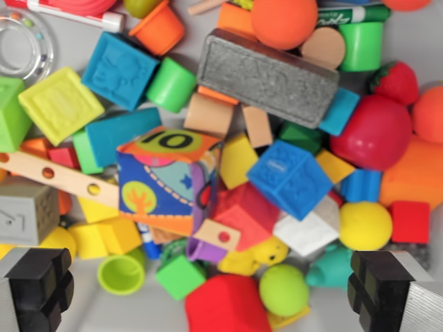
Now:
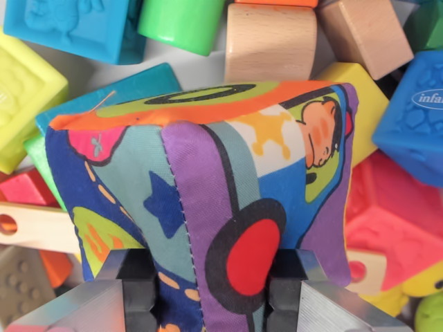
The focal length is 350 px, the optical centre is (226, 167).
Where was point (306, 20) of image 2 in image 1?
[228, 111]
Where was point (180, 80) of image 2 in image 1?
[161, 118]
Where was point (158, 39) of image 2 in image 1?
[155, 101]
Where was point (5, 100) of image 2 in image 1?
[72, 114]
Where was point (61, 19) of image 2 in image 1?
[111, 84]
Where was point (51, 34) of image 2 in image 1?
[104, 89]
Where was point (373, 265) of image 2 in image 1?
[233, 235]
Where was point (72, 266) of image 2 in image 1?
[71, 203]
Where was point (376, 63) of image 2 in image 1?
[254, 140]
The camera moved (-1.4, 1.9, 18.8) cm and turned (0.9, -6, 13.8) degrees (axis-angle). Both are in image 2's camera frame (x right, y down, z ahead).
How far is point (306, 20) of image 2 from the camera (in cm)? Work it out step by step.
Same point in image 1: (228, 111)
Lens distortion: small
With the camera's turn undone = (228, 111) rotated by (-0.9, 6, -13.8) degrees = (252, 113)
Parallax in y = 113 − 20 = 93 px
Pixels from centre = 113 − 167 = -54 px
Depth = (focal length × move down − pixels from centre × move ahead) ÷ parallax = (350 × 1.9 − (-54) × 18.8) ÷ 93 = (665 − (-1015.2)) ÷ 93 = 1680.2 ÷ 93 = 18.1 cm
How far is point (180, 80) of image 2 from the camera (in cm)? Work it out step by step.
Same point in image 1: (161, 118)
Lens distortion: small
With the camera's turn undone = (161, 118) rotated by (-0.9, 6, -13.8) degrees = (189, 137)
Parallax in y = 137 − 80 = 57 px
Pixels from centre = 137 − 167 = -30 px
Depth = (focal length × move down − pixels from centre × move ahead) ÷ parallax = (350 × 1.9 − (-30) × 18.8) ÷ 57 = (665 − (-564)) ÷ 57 = 1229 ÷ 57 = 21.6 cm
